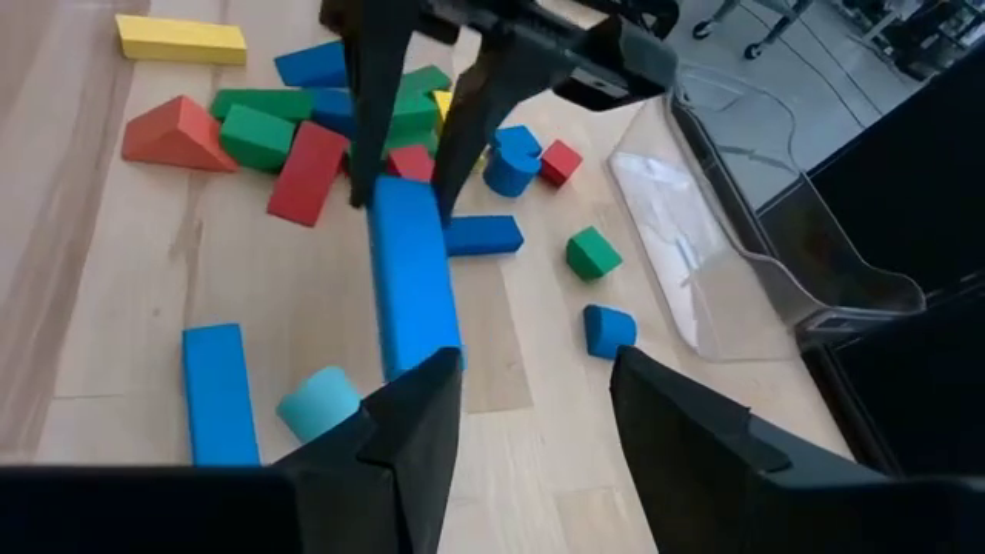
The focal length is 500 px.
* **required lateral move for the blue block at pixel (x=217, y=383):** Left
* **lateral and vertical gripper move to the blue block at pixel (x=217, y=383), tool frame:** Left 13.9 cm, down 6.9 cm
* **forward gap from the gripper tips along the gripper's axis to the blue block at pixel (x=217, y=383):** 10.0 cm
